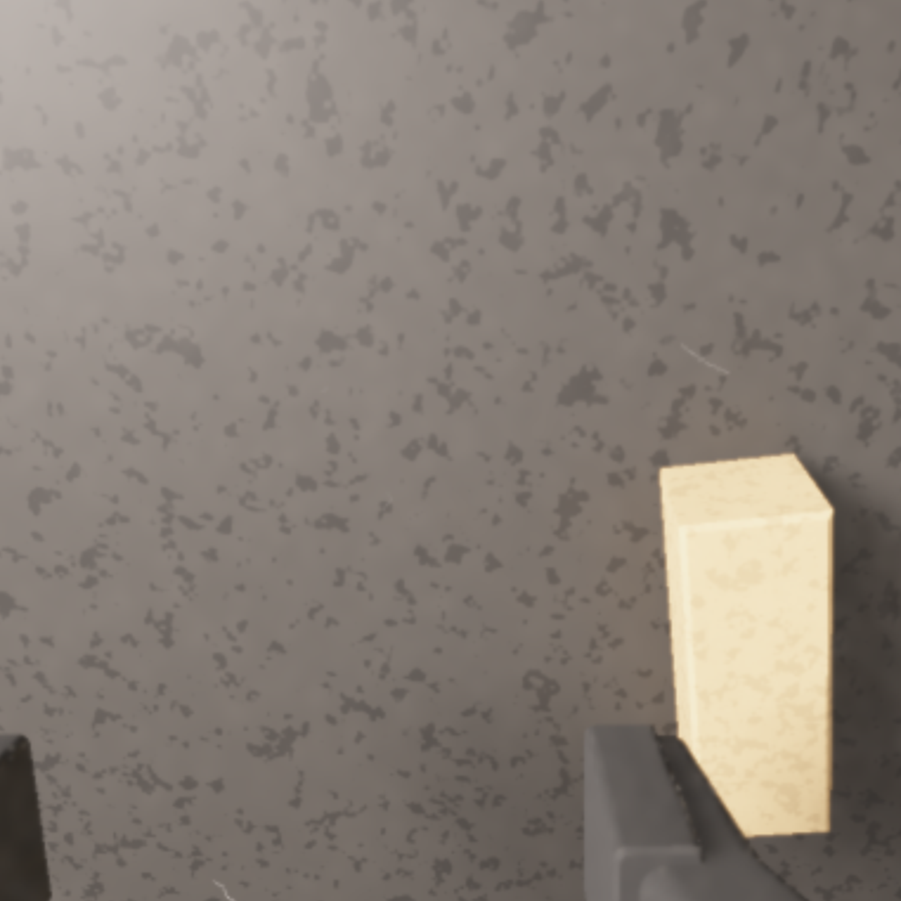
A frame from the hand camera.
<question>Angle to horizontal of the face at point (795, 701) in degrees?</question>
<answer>0 deg</answer>
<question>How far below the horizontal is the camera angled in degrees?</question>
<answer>69 deg</answer>
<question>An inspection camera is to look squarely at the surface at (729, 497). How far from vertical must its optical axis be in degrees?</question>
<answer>90 deg</answer>
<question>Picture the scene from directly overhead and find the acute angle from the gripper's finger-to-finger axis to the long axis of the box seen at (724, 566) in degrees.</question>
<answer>83 deg</answer>
